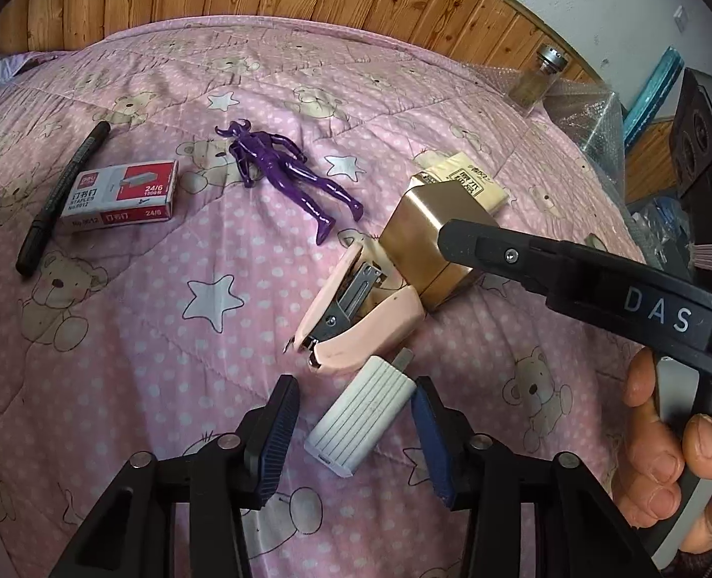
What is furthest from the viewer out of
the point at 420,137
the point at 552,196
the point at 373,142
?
the point at 552,196

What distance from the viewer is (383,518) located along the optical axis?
10.5 centimetres

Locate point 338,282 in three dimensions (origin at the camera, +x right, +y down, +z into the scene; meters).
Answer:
(-0.008, -0.003, 0.129)

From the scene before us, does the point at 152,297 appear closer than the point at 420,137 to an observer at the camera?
Yes

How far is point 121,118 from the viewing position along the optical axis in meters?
0.167

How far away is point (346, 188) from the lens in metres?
0.191

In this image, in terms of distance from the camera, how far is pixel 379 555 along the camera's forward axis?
0.095m

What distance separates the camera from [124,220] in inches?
5.03

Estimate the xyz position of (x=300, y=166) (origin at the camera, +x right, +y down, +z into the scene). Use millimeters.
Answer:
(-34, -76, 177)

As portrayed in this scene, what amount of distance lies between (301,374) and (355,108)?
0.243 m

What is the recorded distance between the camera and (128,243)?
0.127 meters

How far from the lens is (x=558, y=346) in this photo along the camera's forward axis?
18.8 centimetres

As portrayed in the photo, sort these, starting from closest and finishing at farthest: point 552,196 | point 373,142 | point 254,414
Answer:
point 254,414
point 373,142
point 552,196

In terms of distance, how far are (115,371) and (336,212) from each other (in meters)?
0.145

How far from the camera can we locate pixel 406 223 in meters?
0.156

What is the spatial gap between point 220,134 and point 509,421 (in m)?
0.258

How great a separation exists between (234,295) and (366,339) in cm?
6.4

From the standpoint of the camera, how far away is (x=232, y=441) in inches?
2.91

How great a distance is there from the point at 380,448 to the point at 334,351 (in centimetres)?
5.0

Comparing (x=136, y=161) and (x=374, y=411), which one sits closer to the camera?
(x=374, y=411)

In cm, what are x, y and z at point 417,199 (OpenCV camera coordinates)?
(3.0, -4.4, 14.5)

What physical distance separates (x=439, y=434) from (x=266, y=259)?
11.4 cm

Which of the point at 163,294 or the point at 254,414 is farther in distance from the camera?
the point at 163,294
